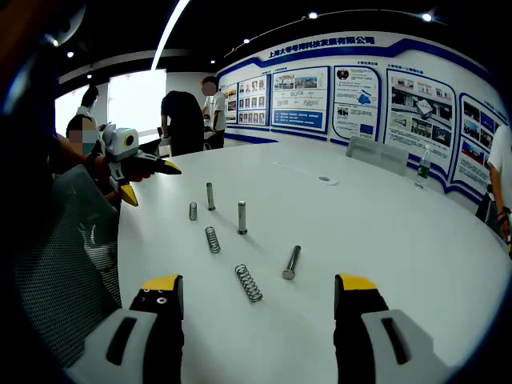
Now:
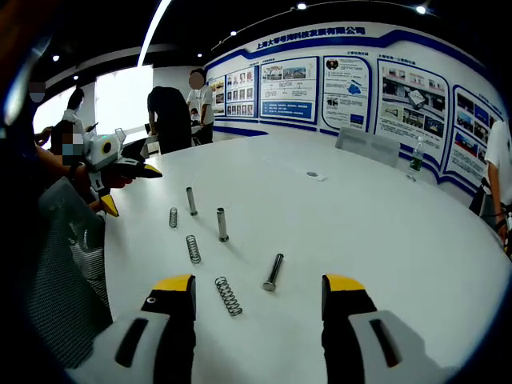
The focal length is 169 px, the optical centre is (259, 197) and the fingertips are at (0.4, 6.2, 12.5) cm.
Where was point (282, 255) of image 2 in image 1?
[299, 248]
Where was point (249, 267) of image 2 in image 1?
[267, 258]
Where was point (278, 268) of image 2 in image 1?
[295, 259]
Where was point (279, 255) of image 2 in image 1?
[297, 247]
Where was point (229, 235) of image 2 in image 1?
[247, 229]
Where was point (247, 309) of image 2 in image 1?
[266, 296]
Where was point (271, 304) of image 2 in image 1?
[289, 292]
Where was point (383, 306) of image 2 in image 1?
[393, 305]
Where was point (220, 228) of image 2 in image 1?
[239, 222]
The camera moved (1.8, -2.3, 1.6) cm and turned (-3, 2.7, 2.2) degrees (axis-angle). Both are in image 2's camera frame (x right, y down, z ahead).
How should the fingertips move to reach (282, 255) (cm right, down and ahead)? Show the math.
Match in image 1: (299, 248)
Lens distortion: too large to triangulate
Estimated depth ≈ 23.1 cm
Right of the camera ≈ 3.3 cm
Down from the camera ≈ 8.4 cm
Offset = (right, down, depth) − fingertips = (3.3, 8.4, 23.1) − (0.4, 6.2, 12.5) = (2.9, 2.2, 10.6) cm
Would closing now pinch that exact spot? no
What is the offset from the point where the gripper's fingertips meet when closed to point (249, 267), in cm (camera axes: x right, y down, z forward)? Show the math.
Match in image 1: (267, 258)
Lens distortion: too large to triangulate
Estimated depth ≈ 22.0 cm
Right of the camera ≈ -1.4 cm
Down from the camera ≈ 9.8 cm
Offset = (right, down, depth) − fingertips = (-1.4, 9.8, 22.0) − (0.4, 6.2, 12.5) = (-1.8, 3.6, 9.5) cm
Would closing now pinch that exact spot? no
